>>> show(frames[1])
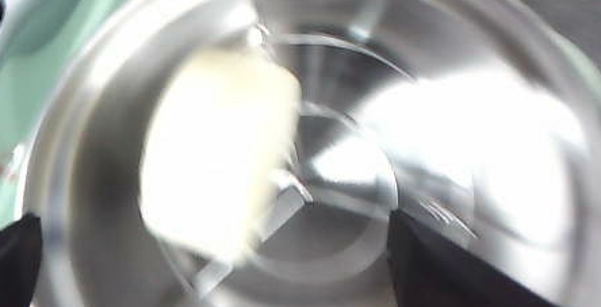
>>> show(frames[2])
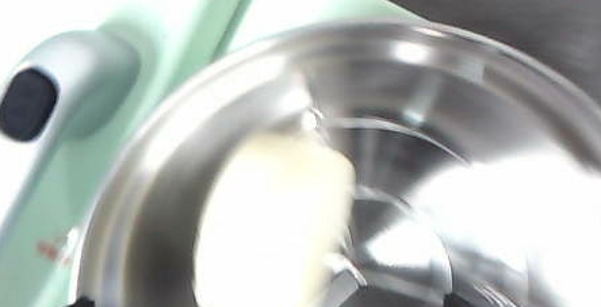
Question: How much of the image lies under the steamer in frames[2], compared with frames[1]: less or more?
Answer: less

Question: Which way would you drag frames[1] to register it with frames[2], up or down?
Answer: down

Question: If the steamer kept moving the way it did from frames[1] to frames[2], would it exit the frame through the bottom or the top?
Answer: the bottom

